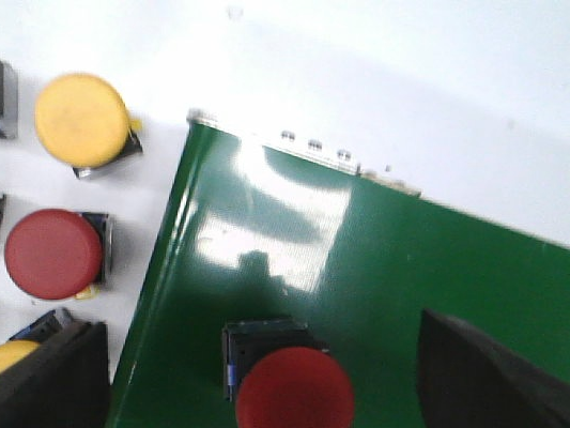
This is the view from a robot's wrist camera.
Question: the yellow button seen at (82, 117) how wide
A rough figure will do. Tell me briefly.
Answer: Just about 4 cm.

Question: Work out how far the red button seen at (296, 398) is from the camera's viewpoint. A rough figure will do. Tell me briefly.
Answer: Roughly 16 cm from the viewpoint.

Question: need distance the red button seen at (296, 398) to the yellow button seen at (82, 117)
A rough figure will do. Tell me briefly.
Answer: It's about 14 cm.

